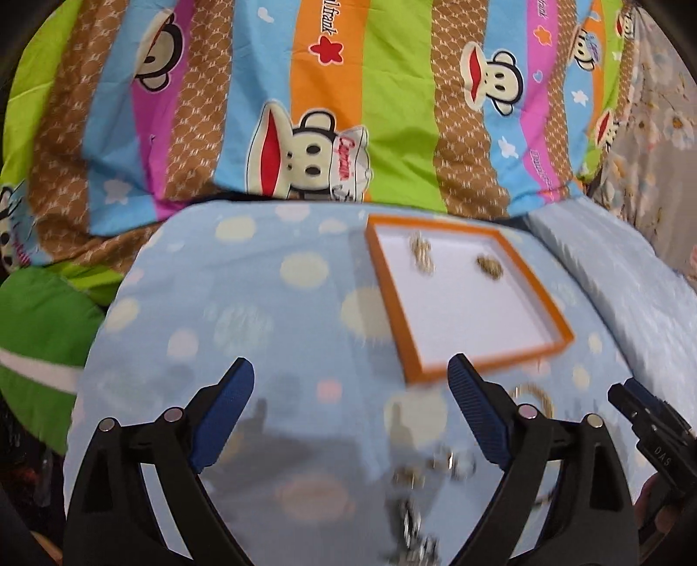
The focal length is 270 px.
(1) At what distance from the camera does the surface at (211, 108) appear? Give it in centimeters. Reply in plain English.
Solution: Measured from the camera, the surface at (211, 108) is 36.1 centimeters away.
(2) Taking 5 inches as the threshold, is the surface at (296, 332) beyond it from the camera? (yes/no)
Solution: yes
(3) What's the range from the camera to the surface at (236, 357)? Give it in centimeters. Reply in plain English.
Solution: The distance between the lens and the surface at (236, 357) is 19.4 centimeters.
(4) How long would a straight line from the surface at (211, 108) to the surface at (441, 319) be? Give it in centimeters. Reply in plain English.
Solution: The real-world distance between the surface at (211, 108) and the surface at (441, 319) is approximately 50.0 centimeters.
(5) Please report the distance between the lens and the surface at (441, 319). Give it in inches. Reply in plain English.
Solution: Measured from the camera, the surface at (441, 319) is 10.0 inches away.
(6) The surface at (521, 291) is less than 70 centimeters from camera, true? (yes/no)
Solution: yes
